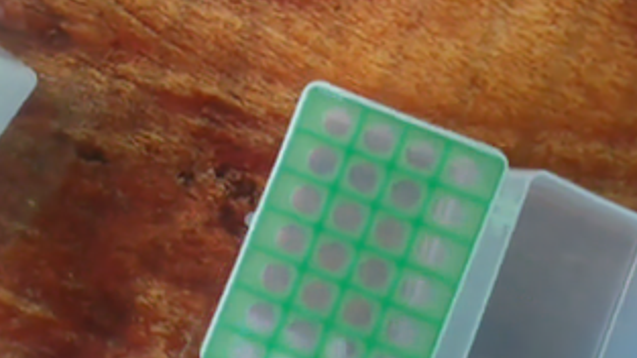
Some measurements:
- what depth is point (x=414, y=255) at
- about 14.1 in
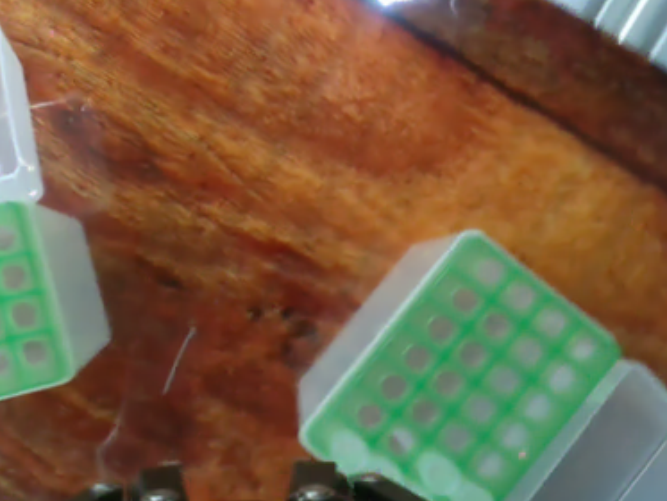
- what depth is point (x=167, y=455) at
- about 19.1 in
